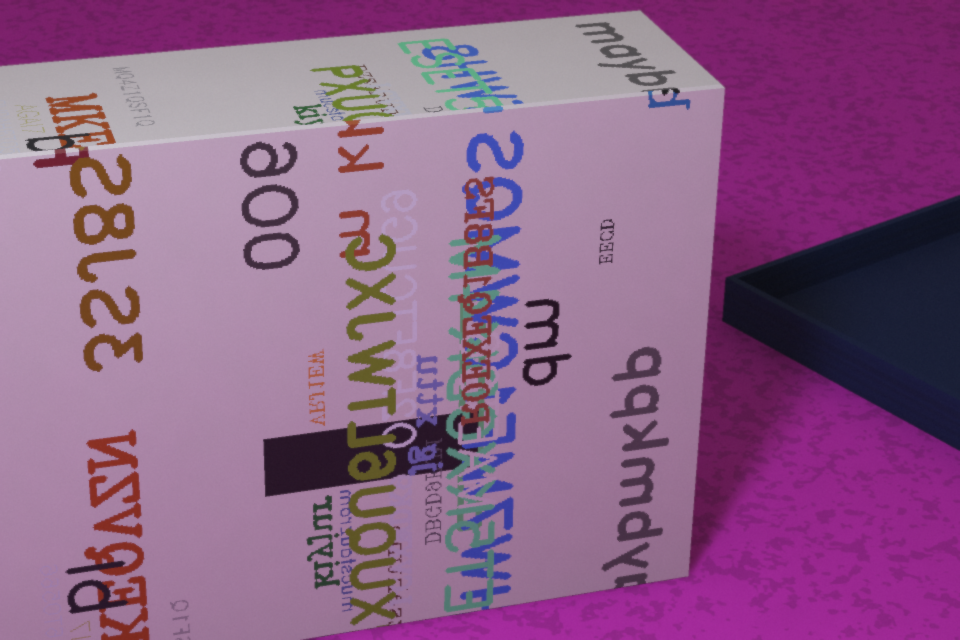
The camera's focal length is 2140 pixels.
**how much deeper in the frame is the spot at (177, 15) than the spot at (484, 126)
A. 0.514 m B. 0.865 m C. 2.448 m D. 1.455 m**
A

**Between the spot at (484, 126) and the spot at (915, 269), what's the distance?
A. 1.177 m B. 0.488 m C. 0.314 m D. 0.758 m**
C

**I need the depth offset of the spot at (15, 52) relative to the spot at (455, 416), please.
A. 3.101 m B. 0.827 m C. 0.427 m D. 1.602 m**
C

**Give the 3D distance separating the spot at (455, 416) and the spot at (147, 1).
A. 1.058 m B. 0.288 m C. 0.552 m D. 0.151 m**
C

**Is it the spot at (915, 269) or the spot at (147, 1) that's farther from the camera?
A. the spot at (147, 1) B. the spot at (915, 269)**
A

